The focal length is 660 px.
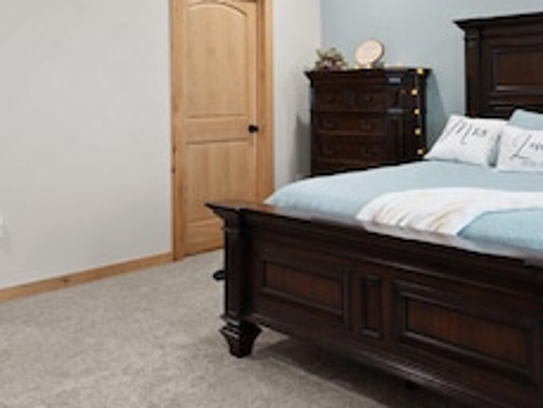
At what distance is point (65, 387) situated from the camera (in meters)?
2.93

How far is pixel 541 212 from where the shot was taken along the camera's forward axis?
2.29 metres

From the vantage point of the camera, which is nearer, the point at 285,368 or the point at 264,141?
the point at 285,368

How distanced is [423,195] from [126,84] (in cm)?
246

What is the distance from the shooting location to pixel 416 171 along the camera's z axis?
11.7ft

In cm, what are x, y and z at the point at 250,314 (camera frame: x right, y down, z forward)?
(-9, 47, 312)

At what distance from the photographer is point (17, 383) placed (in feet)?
9.80

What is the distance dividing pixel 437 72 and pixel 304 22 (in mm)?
1324

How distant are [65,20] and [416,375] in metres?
2.97

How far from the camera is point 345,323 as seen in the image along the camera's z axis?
8.92ft

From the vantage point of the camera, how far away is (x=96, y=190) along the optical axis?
172 inches

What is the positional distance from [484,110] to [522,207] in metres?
2.19

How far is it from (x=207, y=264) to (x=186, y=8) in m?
1.85

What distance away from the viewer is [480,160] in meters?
3.86

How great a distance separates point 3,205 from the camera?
13.0ft

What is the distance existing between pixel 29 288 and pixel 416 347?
2568mm

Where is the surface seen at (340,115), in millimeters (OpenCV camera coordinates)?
(543, -710, 5055)

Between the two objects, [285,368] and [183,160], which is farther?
[183,160]

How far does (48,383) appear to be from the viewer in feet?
9.77

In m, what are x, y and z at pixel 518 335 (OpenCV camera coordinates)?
(0.78, 0.40, 2.14)
